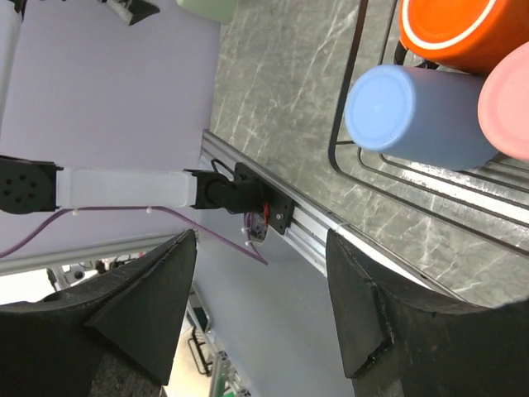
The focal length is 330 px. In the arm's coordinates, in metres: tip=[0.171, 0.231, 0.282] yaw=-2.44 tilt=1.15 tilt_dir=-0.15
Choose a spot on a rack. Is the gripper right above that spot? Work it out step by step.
Rack: pixel (491, 196)
Where the gripper would land: (512, 197)
Offset right in the image ≈ -0.017 m
Offset up in the image ≈ -0.001 m
Image right, in the arm's axes = (cos(yaw), sin(yaw)) = (cos(-2.44), sin(-2.44)) = (-0.764, -0.645)
Image up, in the arm's axes = (-sin(yaw), cos(yaw)) = (0.645, -0.764)
Move = offset right × image right + offset up × image up = -0.017 × (-0.764, -0.645) + (-0.001) × (0.645, -0.764) = (0.012, 0.012) m
Target = tip + move = (0.171, 0.231) + (0.012, 0.012) = (0.183, 0.243) m
Distance to move = √(0.012² + 0.012²) = 0.017 m
Lined up (within 0.02 m)? 0.017 < 0.02, so yes
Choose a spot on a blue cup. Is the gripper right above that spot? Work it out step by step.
Blue cup: pixel (410, 113)
Where the gripper would land: (512, 197)
Offset right in the image ≈ -0.006 m
Offset up in the image ≈ 0.064 m
Image right, in the arm's axes = (cos(yaw), sin(yaw)) = (cos(-2.44), sin(-2.44)) = (-0.764, -0.645)
Image up, in the arm's axes = (-sin(yaw), cos(yaw)) = (0.645, -0.764)
Move = offset right × image right + offset up × image up = -0.006 × (-0.764, -0.645) + 0.064 × (0.645, -0.764) = (0.046, -0.045) m
Target = tip + move = (0.171, 0.231) + (0.046, -0.045) = (0.217, 0.186) m
Distance to move = √(0.046² + (-0.045)²) = 0.064 m
Lined up (within 0.02 m)? 0.064 ≥ 0.02, so no
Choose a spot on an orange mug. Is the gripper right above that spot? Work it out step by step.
Orange mug: pixel (464, 35)
Where the gripper would land: (512, 197)
Offset right in the image ≈ 0.004 m
Offset up in the image ≈ 0.119 m
Image right, in the arm's axes = (cos(yaw), sin(yaw)) = (cos(-2.44), sin(-2.44)) = (-0.764, -0.645)
Image up, in the arm's axes = (-sin(yaw), cos(yaw)) = (0.645, -0.764)
Move = offset right × image right + offset up × image up = 0.004 × (-0.764, -0.645) + 0.119 × (0.645, -0.764) = (0.074, -0.093) m
Target = tip + move = (0.171, 0.231) + (0.074, -0.093) = (0.245, 0.138) m
Distance to move = √(0.074² + (-0.093)²) = 0.119 m
Lined up (within 0.02 m)? 0.119 ≥ 0.02, so no
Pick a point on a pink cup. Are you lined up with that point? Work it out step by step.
Pink cup: pixel (504, 97)
Where the gripper would land: (512, 197)
Offset right in the image ≈ 0.048 m, ignoring height (the point only appears left of the landing spot because of the viewpoint)
Offset up in the image ≈ 0.067 m
Image right, in the arm's axes = (cos(yaw), sin(yaw)) = (cos(-2.44), sin(-2.44)) = (-0.764, -0.645)
Image up, in the arm's axes = (-sin(yaw), cos(yaw)) = (0.645, -0.764)
Move = offset right × image right + offset up × image up = 0.048 × (-0.764, -0.645) + 0.067 × (0.645, -0.764) = (0.007, -0.082) m
Target = tip + move = (0.171, 0.231) + (0.007, -0.082) = (0.178, 0.149) m
Distance to move = √(0.007² + (-0.082)²) = 0.082 m
Lined up (within 0.02 m)? 0.082 ≥ 0.02, so no
